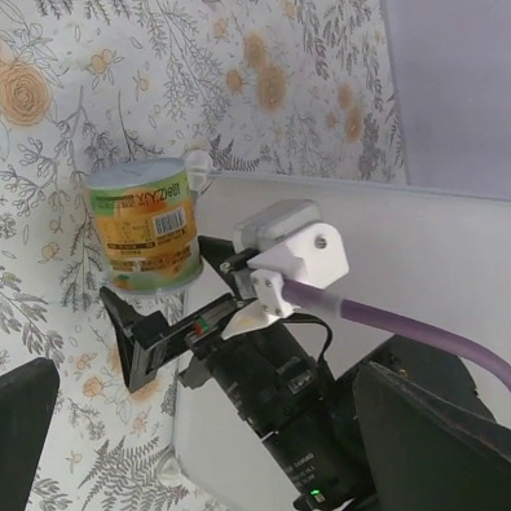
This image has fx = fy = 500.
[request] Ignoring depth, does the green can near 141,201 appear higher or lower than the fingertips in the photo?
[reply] higher
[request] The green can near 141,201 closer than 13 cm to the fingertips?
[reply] no
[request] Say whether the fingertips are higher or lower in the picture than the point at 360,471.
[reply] higher
